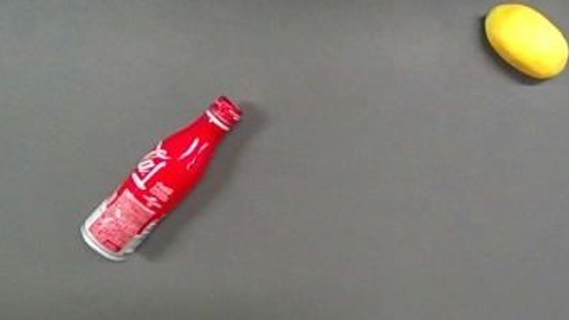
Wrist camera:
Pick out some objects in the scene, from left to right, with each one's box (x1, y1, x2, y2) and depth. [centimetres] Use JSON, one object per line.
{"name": "red bottle", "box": [80, 96, 243, 261], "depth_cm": 54.4}
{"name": "yellow lemon", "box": [484, 3, 569, 79], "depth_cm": 53.4}

